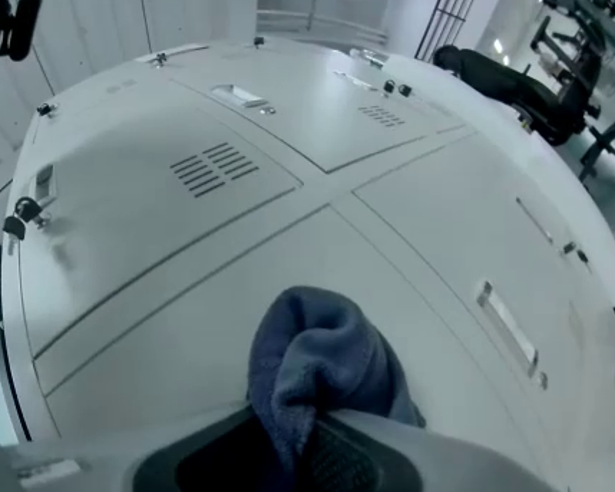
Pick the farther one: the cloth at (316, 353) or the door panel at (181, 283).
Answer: door panel
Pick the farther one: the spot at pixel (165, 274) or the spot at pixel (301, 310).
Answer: spot at pixel (165, 274)
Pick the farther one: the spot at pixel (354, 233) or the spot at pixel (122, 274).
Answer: spot at pixel (354, 233)
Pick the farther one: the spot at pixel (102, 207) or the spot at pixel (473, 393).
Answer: spot at pixel (102, 207)
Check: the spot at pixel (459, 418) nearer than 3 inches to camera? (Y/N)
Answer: N
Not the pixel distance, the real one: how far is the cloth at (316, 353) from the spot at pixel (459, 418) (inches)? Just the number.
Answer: 5.0
